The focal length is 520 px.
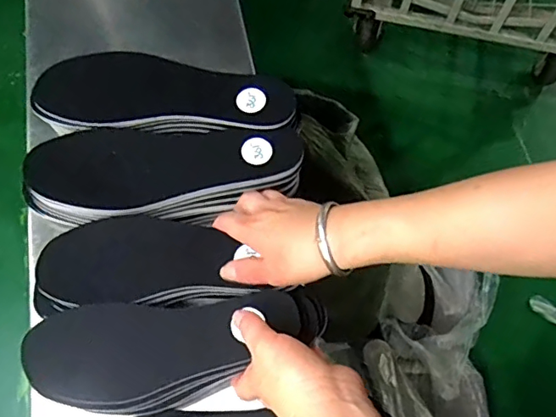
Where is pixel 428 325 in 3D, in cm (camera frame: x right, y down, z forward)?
(30.6, 23.8, 106.6)

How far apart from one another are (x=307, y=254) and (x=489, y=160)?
1310mm

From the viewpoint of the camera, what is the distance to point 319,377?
0.312 meters

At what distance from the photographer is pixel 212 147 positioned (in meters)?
0.479

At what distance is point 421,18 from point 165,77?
116.3 centimetres

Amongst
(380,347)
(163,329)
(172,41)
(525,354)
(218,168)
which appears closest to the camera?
(163,329)

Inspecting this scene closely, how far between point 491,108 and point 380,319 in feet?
2.778

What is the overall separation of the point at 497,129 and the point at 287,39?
72.4 centimetres

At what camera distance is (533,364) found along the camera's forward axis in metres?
1.206

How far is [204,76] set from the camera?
51.1 cm

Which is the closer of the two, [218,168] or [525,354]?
[218,168]

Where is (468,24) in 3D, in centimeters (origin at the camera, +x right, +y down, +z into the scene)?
(52.9, -51.3, 146.1)

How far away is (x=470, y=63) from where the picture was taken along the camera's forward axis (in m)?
1.660

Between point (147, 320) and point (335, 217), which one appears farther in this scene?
point (147, 320)

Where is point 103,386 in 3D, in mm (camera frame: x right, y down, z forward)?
(-133, 135, 400)

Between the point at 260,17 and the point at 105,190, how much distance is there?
1.388m

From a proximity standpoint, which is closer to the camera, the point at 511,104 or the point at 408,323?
the point at 408,323

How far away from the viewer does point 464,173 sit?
155.2cm

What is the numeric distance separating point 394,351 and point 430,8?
0.950 metres

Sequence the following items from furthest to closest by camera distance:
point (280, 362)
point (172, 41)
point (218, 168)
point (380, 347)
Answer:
point (380, 347) → point (172, 41) → point (218, 168) → point (280, 362)

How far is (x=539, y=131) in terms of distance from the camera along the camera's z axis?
4.997 ft

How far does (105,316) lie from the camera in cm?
41.4

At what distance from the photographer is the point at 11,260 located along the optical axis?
19.93 inches
